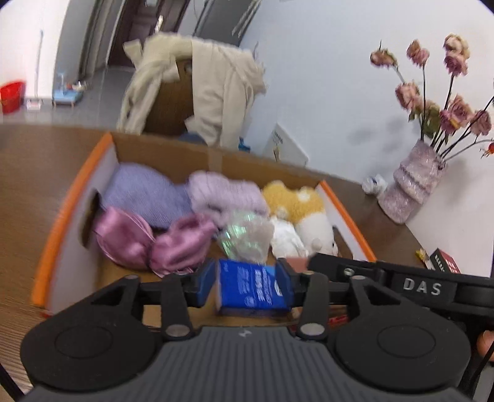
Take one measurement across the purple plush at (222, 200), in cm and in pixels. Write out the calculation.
Actual span: about 10.2 cm
Edges: (188, 192), (267, 212)
Apparent span = sqrt((267 - 188)^2 + (212 - 192)^2) = 81 px
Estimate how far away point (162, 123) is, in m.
0.839
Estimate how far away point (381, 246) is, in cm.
43.6
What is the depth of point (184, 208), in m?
0.257
